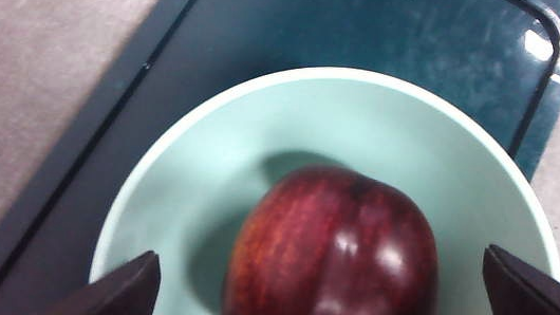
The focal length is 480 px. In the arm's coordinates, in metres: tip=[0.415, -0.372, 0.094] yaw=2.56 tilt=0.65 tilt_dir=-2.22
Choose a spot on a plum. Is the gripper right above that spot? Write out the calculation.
Plum: at (332, 283)
Where the gripper would land: (326, 263)
Gap right in the image ≈ 0.002 m
Gap up in the image ≈ -0.005 m
Image right, in the arm's axes = (cos(yaw), sin(yaw)) = (cos(2.56), sin(2.56)) = (-0.836, 0.549)
Image up, in the arm's axes = (-sin(yaw), cos(yaw)) = (-0.549, -0.836)
Move = gap right · image right + gap up · image up = 0.002 · (-0.836, 0.549) + (-0.005) · (-0.549, -0.836) = (0.001, 0.005) m
Goal = tip + move = (0.415, -0.372) + (0.001, 0.005) = (0.416, -0.367) m
Distance to move = √(0.001² + 0.005²) = 0.005 m
Lined up (within 0.02 m)? 0.005 < 0.02, so yes
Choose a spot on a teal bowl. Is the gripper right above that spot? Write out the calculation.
Teal bowl: at (295, 119)
Where the gripper would land: (326, 263)
Gap right in the image ≈ -0.009 m
Gap up in the image ≈ 0.049 m
Image right, in the arm's axes = (cos(yaw), sin(yaw)) = (cos(2.56), sin(2.56)) = (-0.836, 0.549)
Image up, in the arm's axes = (-sin(yaw), cos(yaw)) = (-0.549, -0.836)
Move = gap right · image right + gap up · image up = -0.009 · (-0.836, 0.549) + 0.049 · (-0.549, -0.836) = (-0.019, -0.046) m
Goal = tip + move = (0.415, -0.372) + (-0.019, -0.046) = (0.396, -0.418) m
Distance to move = √((-0.019)² + (-0.046)²) = 0.050 m
Lined up (within 0.02 m)? 0.050 ≥ 0.02, so no
